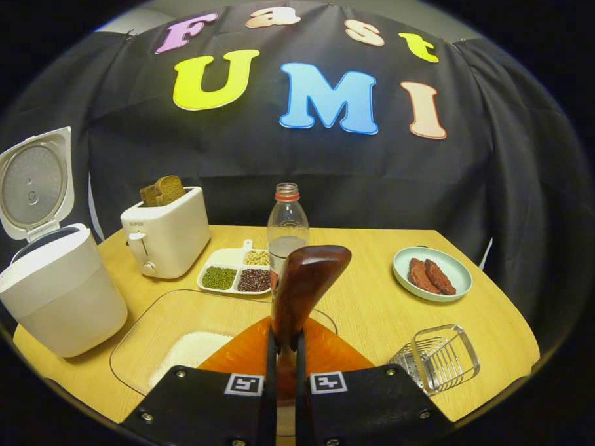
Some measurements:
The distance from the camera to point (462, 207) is 0.67 m.
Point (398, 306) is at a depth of 0.34 m.
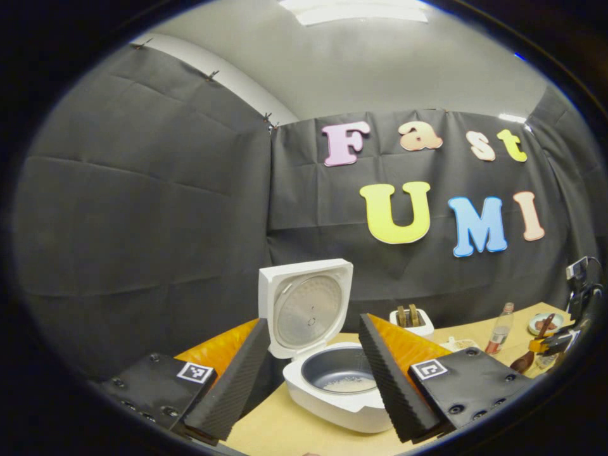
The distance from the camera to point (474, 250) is 0.69 m.
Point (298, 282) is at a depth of 0.39 m.
